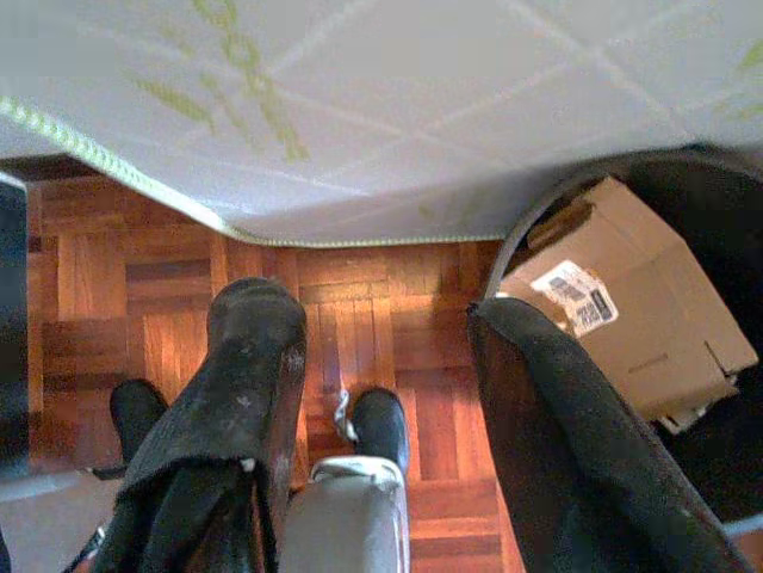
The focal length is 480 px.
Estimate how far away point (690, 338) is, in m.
0.392
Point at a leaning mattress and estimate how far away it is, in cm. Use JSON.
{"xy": [394, 108], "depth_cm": 24.0}
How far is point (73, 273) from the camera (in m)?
0.655
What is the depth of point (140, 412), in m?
0.614
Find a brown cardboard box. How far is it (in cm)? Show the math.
Location: (626, 299)
Edges: (542, 225), (732, 383)
Span in the image = sqrt((732 - 542)^2 + (383 - 225)^2) = 247 px
True span: about 20.3 cm
Depth = focal length * true span / span in the image = 480 * 20.3 / 247 = 39.4 cm
